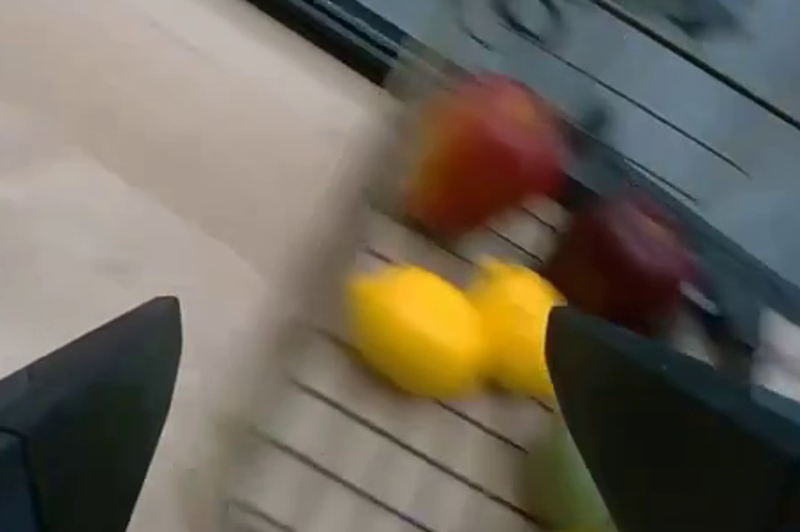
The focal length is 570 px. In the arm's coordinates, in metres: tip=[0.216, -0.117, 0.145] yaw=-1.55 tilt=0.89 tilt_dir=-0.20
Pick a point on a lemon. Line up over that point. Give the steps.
Lemon: at (416, 325)
Where the gripper would land: (246, 442)
Gap right in the picture ~ 0.068 m
Gap up in the picture ~ 0.048 m
Picture right, in the arm's axes = (cos(yaw), sin(yaw)) = (cos(-1.55), sin(-1.55)) = (0.021, -1.000)
Picture up, in the arm's axes = (-sin(yaw), cos(yaw)) = (1.000, 0.021)
Move = gap right * picture right + gap up * picture up = 0.068 * (0.021, -1.000) + 0.048 * (1.000, 0.021) = (0.049, -0.067) m
Target = tip + move = (0.216, -0.117) + (0.049, -0.067) = (0.265, -0.184) m
Length of the move = sqrt(0.049**2 + (-0.067)**2) = 0.083 m
Already lined up (within 0.02 m)? 0.083 >= 0.02, so no
